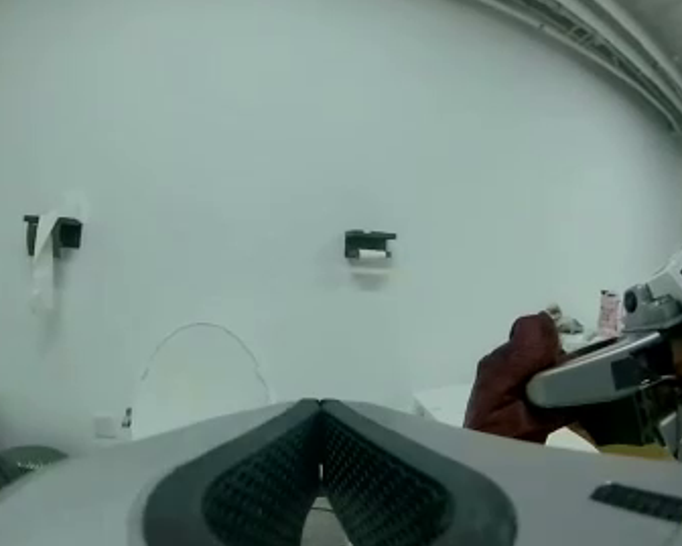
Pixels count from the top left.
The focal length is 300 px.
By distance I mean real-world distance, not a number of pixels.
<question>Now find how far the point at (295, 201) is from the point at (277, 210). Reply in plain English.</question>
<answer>About 0.074 meters, straight-line.</answer>
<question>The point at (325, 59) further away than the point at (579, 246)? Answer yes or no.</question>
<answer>No</answer>
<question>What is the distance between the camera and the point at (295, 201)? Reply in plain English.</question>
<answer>1.080 meters or so.</answer>
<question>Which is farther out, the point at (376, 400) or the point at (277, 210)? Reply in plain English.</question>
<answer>The point at (376, 400) is further.</answer>
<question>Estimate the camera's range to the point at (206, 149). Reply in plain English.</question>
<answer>Roughly 0.970 meters.</answer>
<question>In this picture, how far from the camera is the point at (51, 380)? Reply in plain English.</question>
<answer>The point at (51, 380) sits about 0.827 meters away.</answer>
